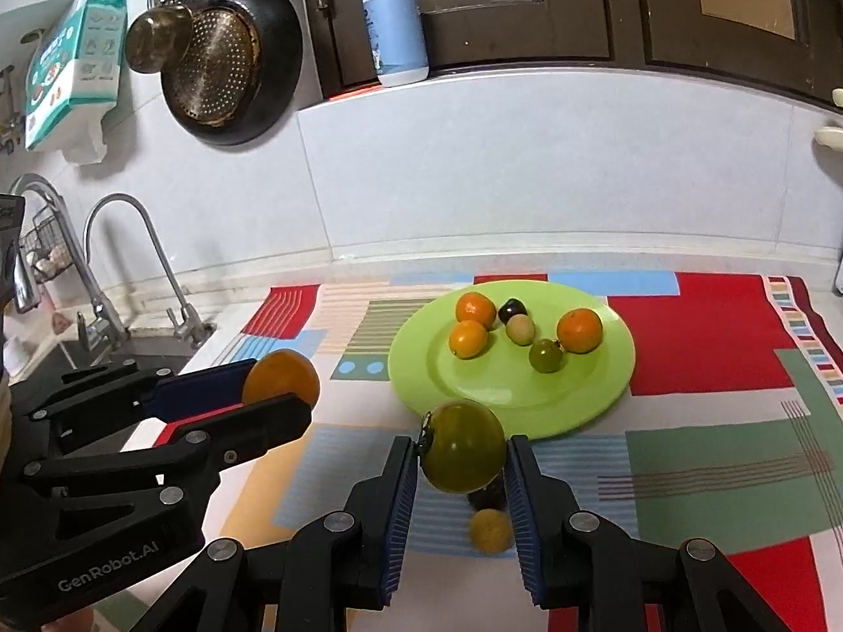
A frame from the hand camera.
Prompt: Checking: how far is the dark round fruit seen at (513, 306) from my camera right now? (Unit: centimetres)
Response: 38 cm.

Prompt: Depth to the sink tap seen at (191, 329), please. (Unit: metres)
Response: 0.48 m.

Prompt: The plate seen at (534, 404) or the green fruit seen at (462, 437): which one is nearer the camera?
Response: The green fruit.

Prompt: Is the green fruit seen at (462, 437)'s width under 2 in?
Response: Yes.

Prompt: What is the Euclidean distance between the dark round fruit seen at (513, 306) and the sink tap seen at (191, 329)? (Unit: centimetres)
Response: 46 cm.

